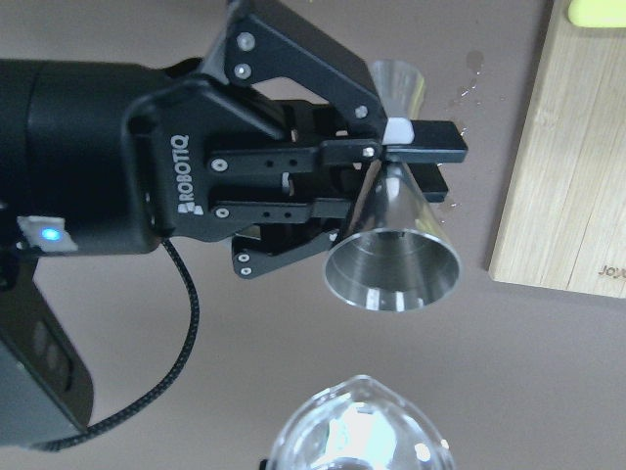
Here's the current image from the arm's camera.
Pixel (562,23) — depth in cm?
around 32.2 cm
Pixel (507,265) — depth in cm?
around 39.3 cm
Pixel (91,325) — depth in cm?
around 49.7 cm
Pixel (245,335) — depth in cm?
around 47.5 cm
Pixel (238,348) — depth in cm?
around 48.2 cm
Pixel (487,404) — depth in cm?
around 46.5 cm
